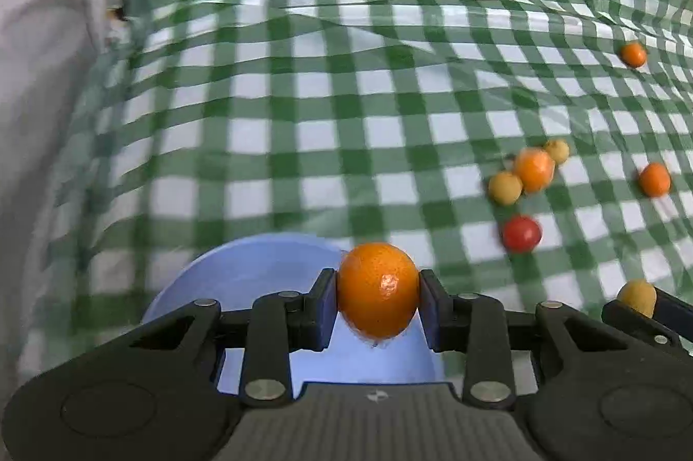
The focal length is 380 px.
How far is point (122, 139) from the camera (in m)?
0.29
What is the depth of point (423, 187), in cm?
31.8
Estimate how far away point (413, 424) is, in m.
0.05
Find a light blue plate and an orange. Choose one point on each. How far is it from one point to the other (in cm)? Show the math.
Light blue plate: at (242, 270), depth ~ 24.6 cm
Orange: at (377, 286), depth ~ 13.0 cm
Gap in the image plane ~ 9.6 cm
Depth gap = 24.6 - 13.0 = 11.6 cm
Total distance = sqrt(gap in the image plane**2 + depth gap**2) = sqrt(9.6**2 + 11.6**2) = 15.1 cm
